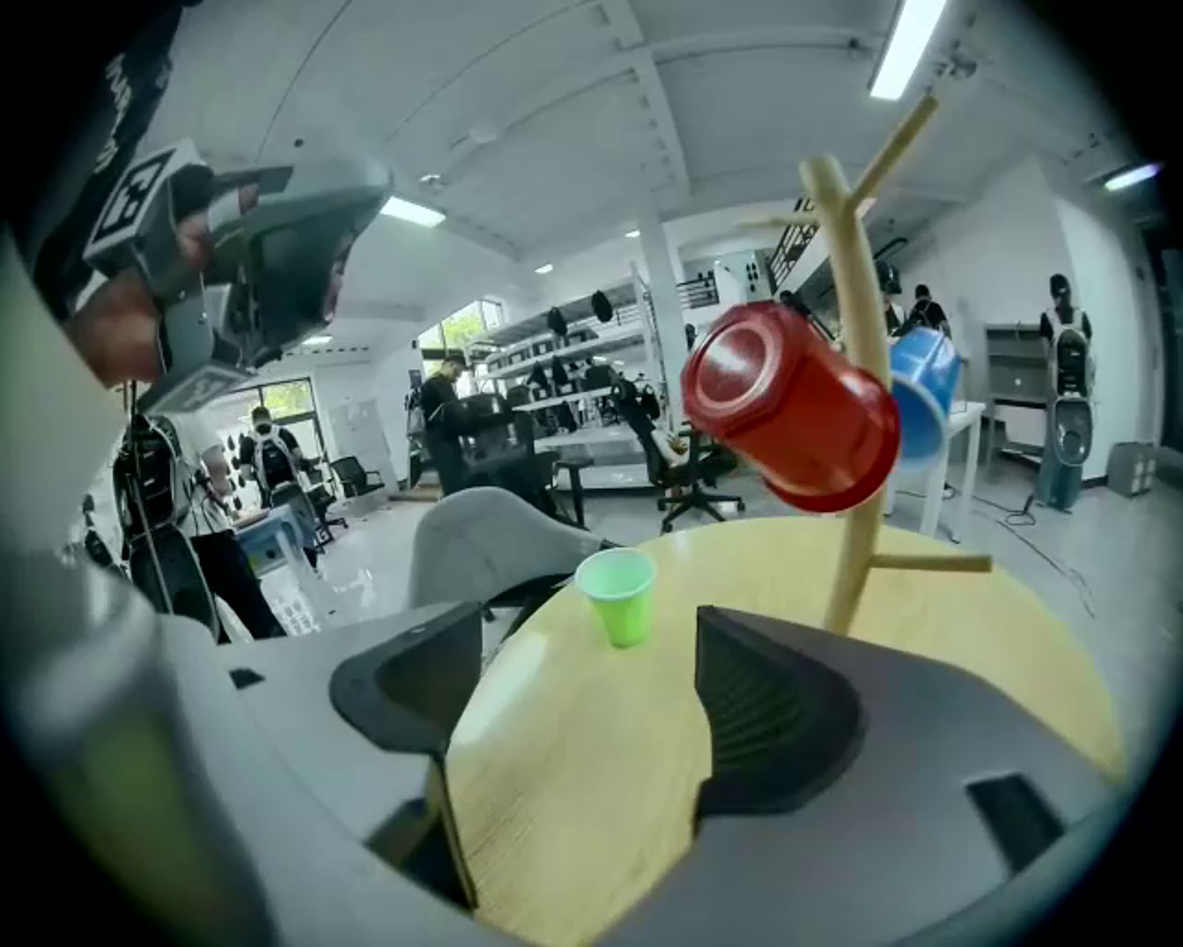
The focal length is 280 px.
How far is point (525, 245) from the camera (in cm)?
268.8
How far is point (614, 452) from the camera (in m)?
3.230
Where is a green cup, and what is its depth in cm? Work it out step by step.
Location: (614, 578)
Endpoints: (601, 551), (648, 629)
Apparent size = sqrt((648 - 601)^2 + (629 - 551)^2) = 91 px
Actual size: about 8.6 cm
Depth = focal length * actual size / apparent size = 280 * 8.6 / 91 = 26.5 cm
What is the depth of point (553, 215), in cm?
224.7
